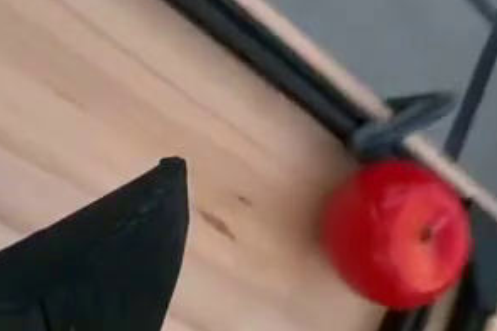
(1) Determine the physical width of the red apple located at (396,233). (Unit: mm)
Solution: 81mm
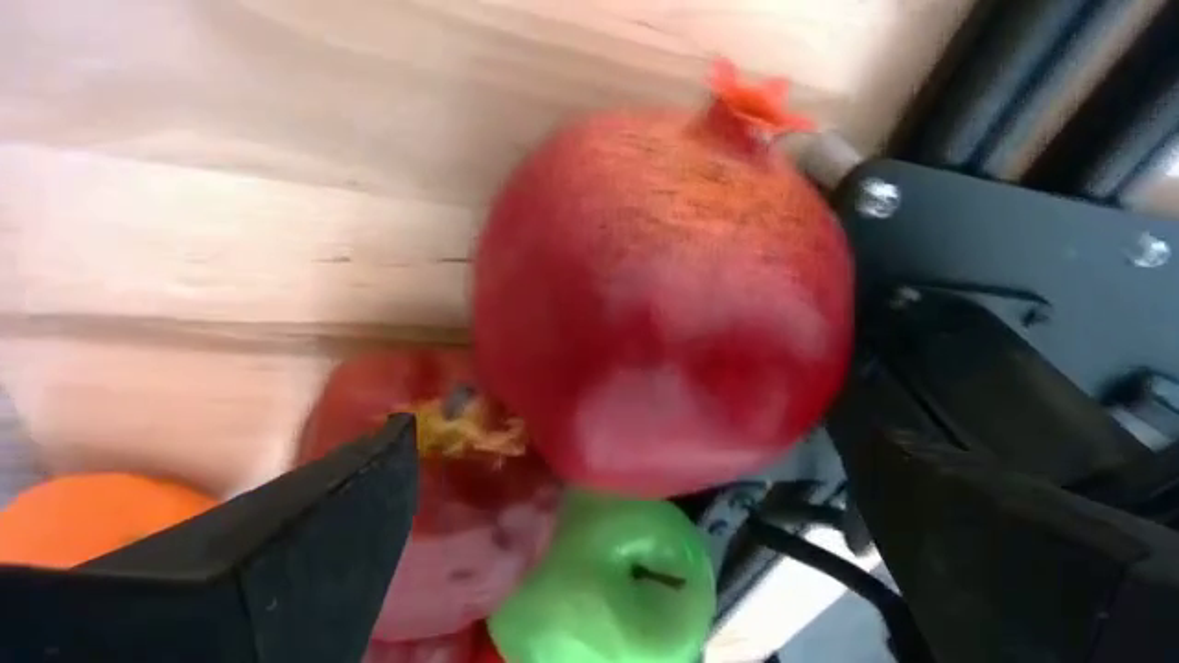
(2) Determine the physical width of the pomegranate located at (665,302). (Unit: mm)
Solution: 77mm
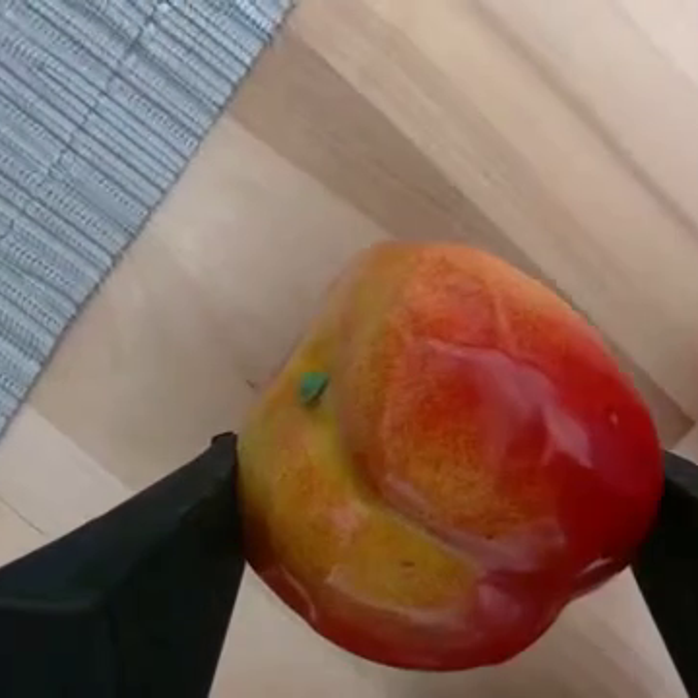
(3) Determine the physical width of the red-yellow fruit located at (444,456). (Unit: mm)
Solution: 56mm
